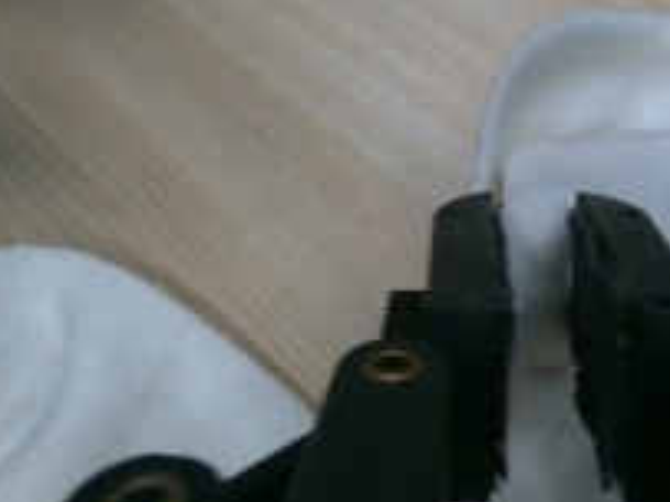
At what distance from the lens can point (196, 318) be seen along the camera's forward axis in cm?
12.5

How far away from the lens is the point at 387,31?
147mm

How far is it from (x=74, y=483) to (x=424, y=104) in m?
0.09

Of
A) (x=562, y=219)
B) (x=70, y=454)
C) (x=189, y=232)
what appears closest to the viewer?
(x=562, y=219)

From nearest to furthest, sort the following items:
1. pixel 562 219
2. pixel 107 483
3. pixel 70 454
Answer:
pixel 107 483, pixel 562 219, pixel 70 454

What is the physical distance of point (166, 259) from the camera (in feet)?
0.45

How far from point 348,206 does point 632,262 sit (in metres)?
0.07

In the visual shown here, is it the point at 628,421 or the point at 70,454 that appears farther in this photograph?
the point at 70,454

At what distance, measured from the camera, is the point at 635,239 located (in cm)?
7.7

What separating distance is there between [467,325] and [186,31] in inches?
4.30

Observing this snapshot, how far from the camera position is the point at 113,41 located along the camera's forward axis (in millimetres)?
158

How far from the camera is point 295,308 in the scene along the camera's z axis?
0.13 m

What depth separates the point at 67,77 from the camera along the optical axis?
0.512 feet

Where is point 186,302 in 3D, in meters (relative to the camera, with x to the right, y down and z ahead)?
(-0.025, 0.009, 0.135)

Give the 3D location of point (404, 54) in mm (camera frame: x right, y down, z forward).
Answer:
(14, -40, 145)

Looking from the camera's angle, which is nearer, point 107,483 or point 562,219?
point 107,483

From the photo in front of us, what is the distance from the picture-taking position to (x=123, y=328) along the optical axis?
124mm

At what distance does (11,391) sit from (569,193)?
9.5 centimetres

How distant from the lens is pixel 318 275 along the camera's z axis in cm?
13.2

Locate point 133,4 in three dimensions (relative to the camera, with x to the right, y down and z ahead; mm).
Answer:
(-42, -53, 160)

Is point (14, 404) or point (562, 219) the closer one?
point (562, 219)

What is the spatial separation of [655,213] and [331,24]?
3.32 inches

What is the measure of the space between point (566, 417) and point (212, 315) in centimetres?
6.7
